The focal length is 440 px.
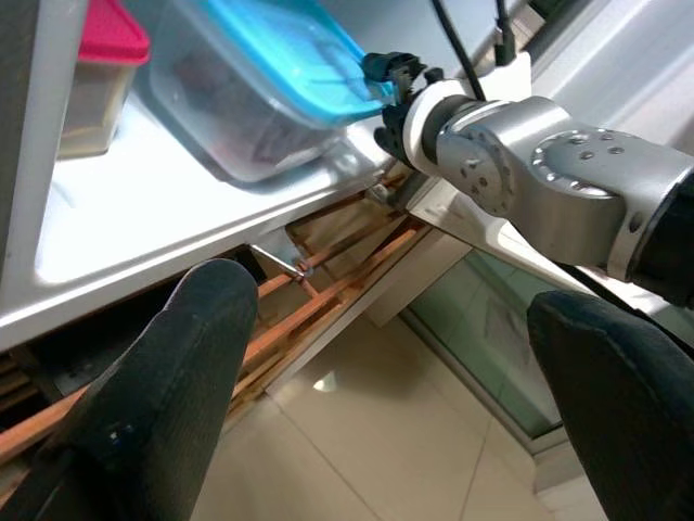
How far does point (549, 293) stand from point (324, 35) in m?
0.301

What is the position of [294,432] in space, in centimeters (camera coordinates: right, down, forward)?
(-11.9, 36.4, 92.2)

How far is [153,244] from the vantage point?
0.700ft

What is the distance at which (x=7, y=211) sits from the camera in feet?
0.364

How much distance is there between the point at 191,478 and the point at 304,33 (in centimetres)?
30.9

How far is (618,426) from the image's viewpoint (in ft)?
0.229

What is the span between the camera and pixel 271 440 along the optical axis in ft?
2.915

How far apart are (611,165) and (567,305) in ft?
0.424

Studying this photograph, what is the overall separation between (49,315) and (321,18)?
0.960 ft

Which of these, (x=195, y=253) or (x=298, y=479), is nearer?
(x=195, y=253)

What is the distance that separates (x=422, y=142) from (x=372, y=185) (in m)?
0.176

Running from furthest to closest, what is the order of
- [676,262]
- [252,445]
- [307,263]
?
[252,445], [307,263], [676,262]

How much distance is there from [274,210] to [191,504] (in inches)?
9.38

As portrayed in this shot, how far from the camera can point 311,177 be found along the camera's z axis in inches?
13.23

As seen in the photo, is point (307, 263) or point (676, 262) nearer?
point (676, 262)

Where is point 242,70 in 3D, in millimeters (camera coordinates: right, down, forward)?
(-56, -98, 226)

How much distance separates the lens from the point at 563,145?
206 mm

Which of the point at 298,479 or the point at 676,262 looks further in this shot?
the point at 298,479

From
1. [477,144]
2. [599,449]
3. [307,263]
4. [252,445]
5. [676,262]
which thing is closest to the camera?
[599,449]

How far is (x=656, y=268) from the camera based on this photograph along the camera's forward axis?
18.2 centimetres

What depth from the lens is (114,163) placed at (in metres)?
0.228

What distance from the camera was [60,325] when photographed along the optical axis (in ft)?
0.599

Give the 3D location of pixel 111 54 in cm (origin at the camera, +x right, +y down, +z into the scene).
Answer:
(-9.8, -8.4, 17.8)
